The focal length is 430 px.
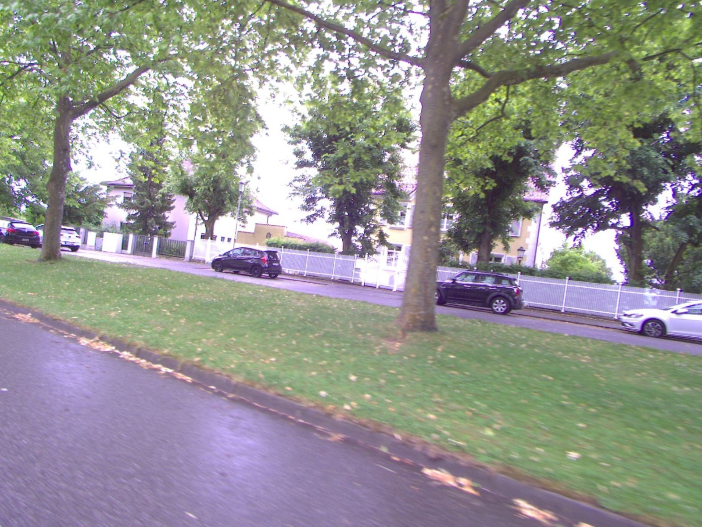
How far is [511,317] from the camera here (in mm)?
15979

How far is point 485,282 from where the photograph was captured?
56.9ft

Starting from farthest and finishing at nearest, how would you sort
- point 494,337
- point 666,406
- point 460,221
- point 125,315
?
point 460,221 → point 494,337 → point 125,315 → point 666,406

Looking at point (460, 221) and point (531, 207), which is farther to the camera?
point (531, 207)

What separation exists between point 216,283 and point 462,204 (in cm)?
1715

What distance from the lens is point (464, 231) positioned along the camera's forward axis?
24.3 metres

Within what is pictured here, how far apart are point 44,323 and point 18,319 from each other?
2.25 ft

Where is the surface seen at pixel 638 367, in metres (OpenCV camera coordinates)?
(5.04, 1.76, 7.73)

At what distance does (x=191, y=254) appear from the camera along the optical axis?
3104 centimetres

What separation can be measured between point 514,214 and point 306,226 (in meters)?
12.7

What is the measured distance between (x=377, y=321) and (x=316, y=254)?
1821cm

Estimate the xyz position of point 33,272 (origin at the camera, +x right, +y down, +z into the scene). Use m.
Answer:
(-9.56, 0.25, 12.71)

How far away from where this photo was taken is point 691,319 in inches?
575

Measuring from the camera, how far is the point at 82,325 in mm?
7105

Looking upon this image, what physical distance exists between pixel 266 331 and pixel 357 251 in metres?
19.5

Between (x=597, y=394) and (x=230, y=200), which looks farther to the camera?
(x=230, y=200)

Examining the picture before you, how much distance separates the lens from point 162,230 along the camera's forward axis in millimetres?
37802

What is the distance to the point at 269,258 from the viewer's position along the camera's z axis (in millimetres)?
22368

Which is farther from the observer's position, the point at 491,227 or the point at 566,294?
the point at 491,227

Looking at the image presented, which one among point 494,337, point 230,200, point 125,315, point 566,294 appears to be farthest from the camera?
point 230,200

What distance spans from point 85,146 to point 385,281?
55.0ft

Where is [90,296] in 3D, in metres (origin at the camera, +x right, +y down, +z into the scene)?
(-6.15, 0.75, 9.98)

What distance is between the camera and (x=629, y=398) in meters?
5.70
